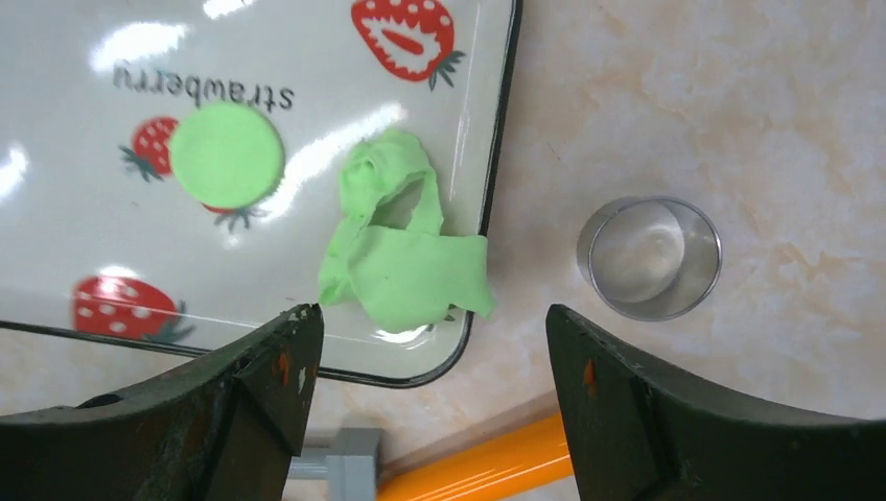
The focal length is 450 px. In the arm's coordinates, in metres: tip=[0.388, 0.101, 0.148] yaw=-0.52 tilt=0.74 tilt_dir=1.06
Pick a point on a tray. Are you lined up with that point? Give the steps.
Tray: at (201, 268)
Where the gripper would land if it went straight down: (436, 265)
Offset right in the image ≈ -0.150 m
Offset up in the image ≈ -0.008 m
Image right, in the arm's axes = (cos(yaw), sin(yaw)) = (cos(-0.52), sin(-0.52)) = (0.868, -0.497)
Image up, in the arm's axes = (-sin(yaw), cos(yaw)) = (0.497, 0.868)
Move = offset right × image right + offset up × image up = -0.150 × (0.868, -0.497) + (-0.008) × (0.497, 0.868) = (-0.134, 0.068) m
Goal = tip + move = (0.388, 0.101) + (-0.134, 0.068) = (0.254, 0.169) m
Length of the move = √((-0.134)² + 0.068²) = 0.150 m
Lined up (within 0.02 m)? 0.150 ≥ 0.02, so no
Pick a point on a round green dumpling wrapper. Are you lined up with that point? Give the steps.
Round green dumpling wrapper: at (226, 145)
Where the gripper would land if it went straight down: (436, 265)
Offset right in the image ≈ -0.125 m
Offset up in the image ≈ 0.068 m
Image right, in the arm's axes = (cos(yaw), sin(yaw)) = (cos(-0.52), sin(-0.52)) = (0.868, -0.497)
Image up, in the arm's axes = (-sin(yaw), cos(yaw)) = (0.497, 0.868)
Move = offset right × image right + offset up × image up = -0.125 × (0.868, -0.497) + 0.068 × (0.497, 0.868) = (-0.075, 0.121) m
Goal = tip + move = (0.388, 0.101) + (-0.075, 0.121) = (0.313, 0.222) m
Length of the move = √((-0.075)² + 0.121²) = 0.142 m
Lined up (within 0.02 m)? 0.142 ≥ 0.02, so no
